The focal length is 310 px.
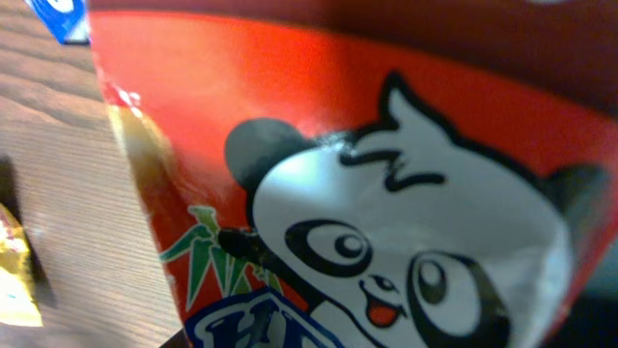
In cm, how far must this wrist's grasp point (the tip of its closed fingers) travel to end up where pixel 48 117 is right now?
20.0

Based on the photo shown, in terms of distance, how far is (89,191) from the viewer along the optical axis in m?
0.208

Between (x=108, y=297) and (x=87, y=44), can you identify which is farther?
(x=108, y=297)

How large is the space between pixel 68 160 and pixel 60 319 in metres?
0.156

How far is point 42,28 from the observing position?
6.80 inches

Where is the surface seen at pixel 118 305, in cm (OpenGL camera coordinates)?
(-14.7, -10.4, -24.3)

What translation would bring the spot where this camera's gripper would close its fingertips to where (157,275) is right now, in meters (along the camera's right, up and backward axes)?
(-0.106, -0.039, -0.129)

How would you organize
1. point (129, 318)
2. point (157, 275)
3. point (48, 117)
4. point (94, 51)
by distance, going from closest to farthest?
point (94, 51), point (48, 117), point (157, 275), point (129, 318)

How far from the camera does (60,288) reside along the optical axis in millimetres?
249

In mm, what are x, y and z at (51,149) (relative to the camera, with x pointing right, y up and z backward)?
(-165, 15, -201)

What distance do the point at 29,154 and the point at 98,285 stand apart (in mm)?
107

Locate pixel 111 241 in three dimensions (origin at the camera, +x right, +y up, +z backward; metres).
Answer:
(-0.138, -0.048, -0.220)

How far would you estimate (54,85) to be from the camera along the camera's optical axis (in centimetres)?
18.4

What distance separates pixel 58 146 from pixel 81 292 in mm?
122

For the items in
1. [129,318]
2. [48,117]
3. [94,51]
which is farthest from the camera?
[129,318]

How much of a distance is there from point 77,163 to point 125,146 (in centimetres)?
4.4

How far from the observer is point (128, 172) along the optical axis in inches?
7.71

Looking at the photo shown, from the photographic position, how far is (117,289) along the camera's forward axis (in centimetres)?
23.7

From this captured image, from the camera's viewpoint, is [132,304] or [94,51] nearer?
[94,51]

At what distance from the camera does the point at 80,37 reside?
6.22 inches

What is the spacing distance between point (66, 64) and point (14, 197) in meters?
0.116

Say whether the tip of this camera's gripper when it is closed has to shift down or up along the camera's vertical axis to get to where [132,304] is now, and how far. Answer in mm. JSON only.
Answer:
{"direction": "down", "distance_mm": 66}

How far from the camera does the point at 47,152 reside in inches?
7.97

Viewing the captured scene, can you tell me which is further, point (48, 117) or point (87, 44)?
point (48, 117)

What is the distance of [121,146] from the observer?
0.190 m
